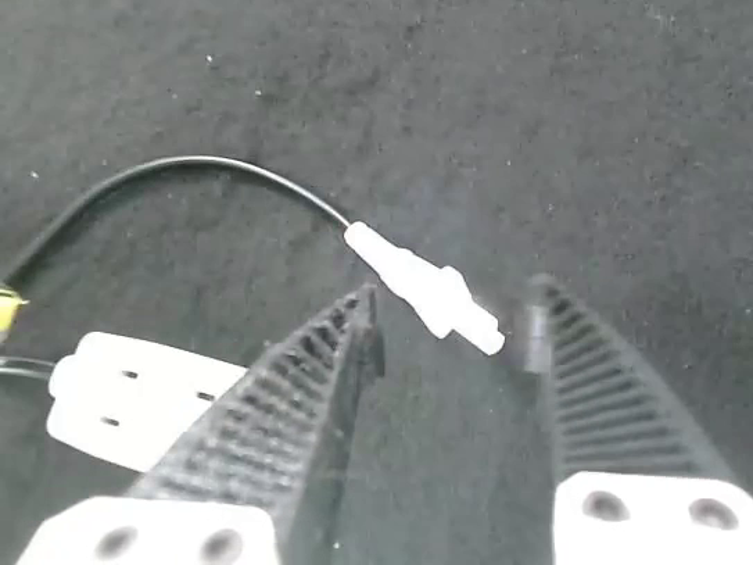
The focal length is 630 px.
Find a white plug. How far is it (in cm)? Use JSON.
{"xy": [436, 290], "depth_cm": 18.0}
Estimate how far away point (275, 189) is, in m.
0.20
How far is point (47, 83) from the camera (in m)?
0.22
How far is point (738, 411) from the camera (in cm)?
16.3
